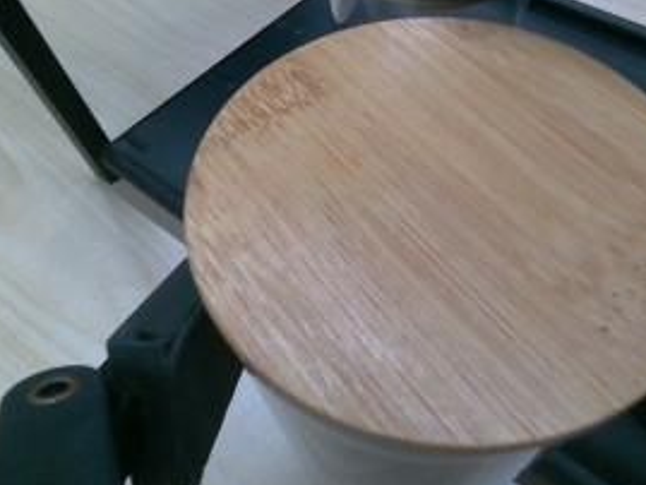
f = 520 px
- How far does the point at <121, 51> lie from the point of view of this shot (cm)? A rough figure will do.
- about 27 cm
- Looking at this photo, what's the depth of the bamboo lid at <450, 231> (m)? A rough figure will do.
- about 0.06 m
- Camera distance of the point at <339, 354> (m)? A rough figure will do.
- about 0.05 m
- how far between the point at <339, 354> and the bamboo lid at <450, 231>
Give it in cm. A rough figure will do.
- about 2 cm
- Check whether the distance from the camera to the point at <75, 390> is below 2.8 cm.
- no
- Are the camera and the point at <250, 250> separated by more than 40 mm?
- yes
